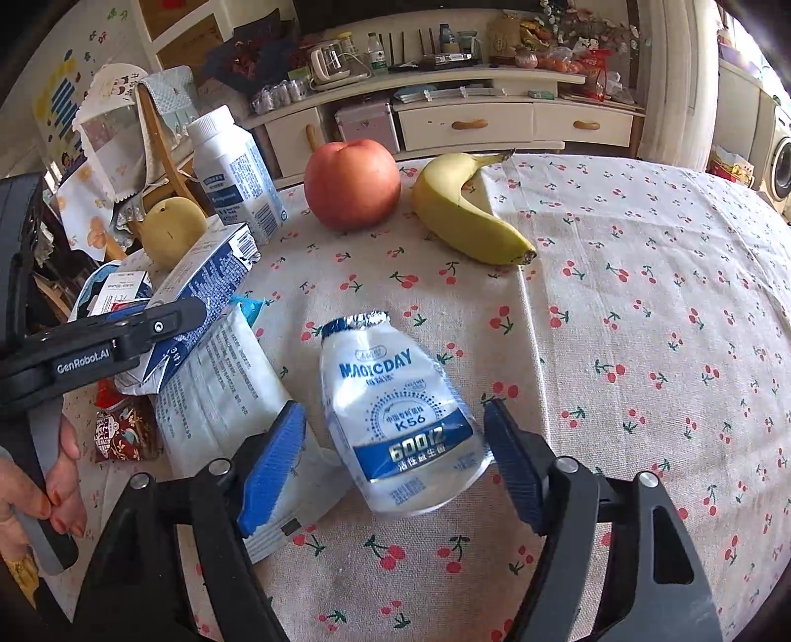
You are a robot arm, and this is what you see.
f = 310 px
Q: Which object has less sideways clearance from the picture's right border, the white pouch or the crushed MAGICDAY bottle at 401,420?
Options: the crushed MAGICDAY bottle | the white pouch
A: the crushed MAGICDAY bottle
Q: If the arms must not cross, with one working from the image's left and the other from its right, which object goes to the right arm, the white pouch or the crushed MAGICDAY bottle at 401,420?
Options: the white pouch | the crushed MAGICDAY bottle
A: the crushed MAGICDAY bottle
